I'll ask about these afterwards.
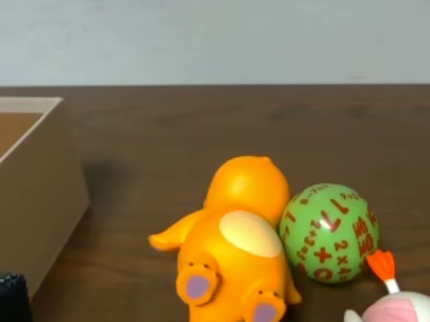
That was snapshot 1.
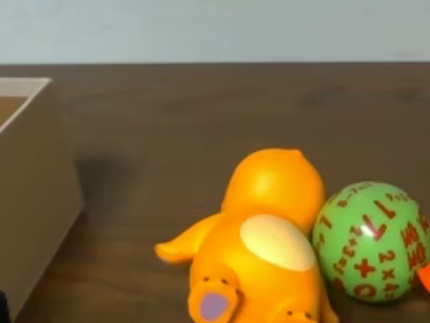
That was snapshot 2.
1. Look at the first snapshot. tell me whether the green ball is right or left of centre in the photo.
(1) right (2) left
1
